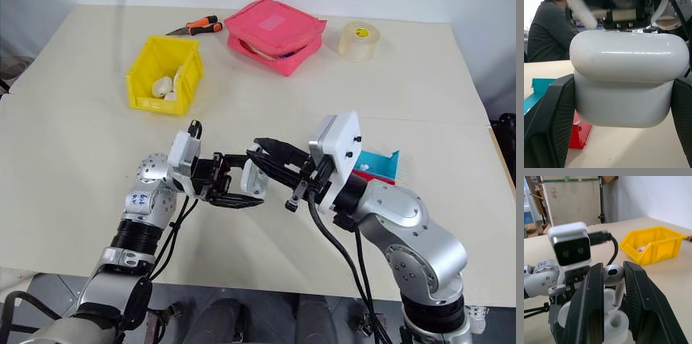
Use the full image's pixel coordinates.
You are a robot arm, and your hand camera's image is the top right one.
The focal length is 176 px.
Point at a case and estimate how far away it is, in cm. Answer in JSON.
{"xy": [628, 77], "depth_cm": 7.6}
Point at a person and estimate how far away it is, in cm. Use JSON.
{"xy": [553, 28], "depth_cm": 92.5}
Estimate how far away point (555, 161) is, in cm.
6.5
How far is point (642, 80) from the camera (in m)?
0.078
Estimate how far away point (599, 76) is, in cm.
7.7
